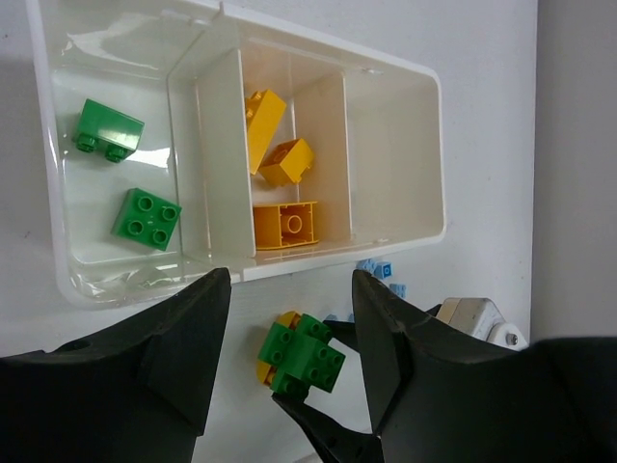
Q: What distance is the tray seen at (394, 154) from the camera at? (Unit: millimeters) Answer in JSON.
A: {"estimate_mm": 345}
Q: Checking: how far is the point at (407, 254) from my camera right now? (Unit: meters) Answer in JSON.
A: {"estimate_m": 0.442}
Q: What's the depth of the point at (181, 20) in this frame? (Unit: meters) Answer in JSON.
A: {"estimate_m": 0.191}
